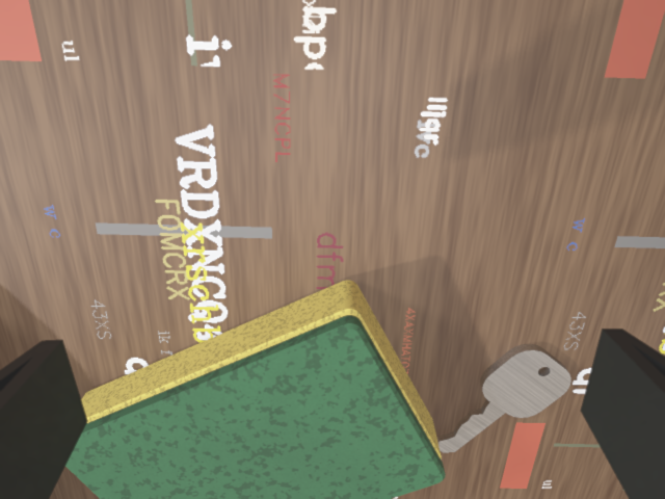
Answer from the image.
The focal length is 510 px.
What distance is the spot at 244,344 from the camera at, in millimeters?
149 millimeters
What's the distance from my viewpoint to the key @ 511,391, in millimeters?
171 millimeters
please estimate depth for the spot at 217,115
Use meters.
0.134 meters
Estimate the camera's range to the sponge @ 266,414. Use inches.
5.8 inches
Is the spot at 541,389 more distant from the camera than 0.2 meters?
No
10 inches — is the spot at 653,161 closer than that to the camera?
Yes
